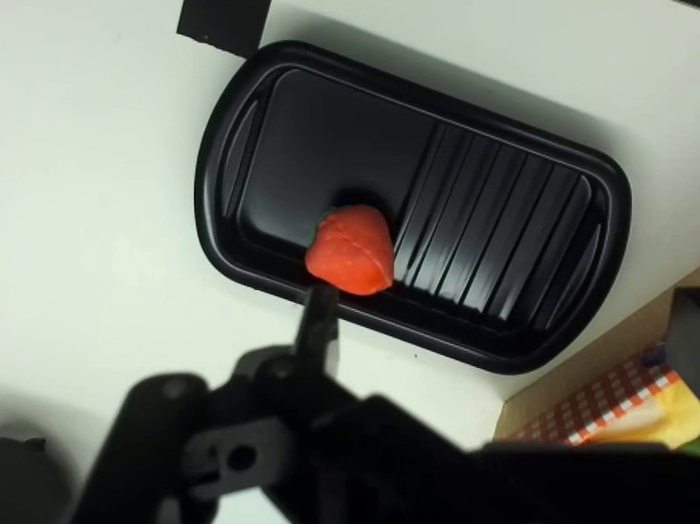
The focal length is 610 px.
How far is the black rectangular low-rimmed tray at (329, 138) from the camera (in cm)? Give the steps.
Real span ≈ 26.2 cm
Edge pixels: (202, 136), (611, 288)
Apparent span = √((611 − 202)² + (288 − 136)²) = 436 px
Distance = focal length × real span / apparent span = 610 × 26.2 / 436 = 36.7 cm
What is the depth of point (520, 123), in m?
0.342
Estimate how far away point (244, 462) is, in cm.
11.4
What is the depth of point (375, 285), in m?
0.364
